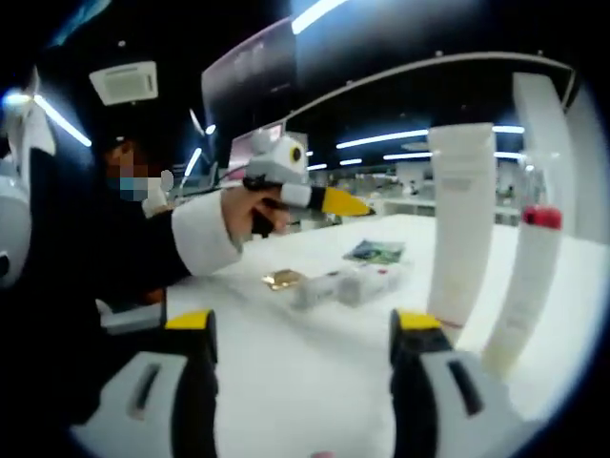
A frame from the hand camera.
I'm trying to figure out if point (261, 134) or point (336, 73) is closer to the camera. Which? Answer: Point (261, 134) is closer to the camera.
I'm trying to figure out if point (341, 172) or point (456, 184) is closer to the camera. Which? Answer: Point (456, 184) is closer to the camera.
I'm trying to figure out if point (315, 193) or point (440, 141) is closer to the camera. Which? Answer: Point (440, 141) is closer to the camera.
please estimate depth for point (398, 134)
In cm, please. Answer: Depth: 423.4 centimetres.
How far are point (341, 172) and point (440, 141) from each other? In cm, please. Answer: The distance is about 522.4 centimetres.
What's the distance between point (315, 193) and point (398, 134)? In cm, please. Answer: Somewhere around 518.6 centimetres.
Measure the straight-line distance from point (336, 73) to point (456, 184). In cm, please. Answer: roughly 324.5 centimetres
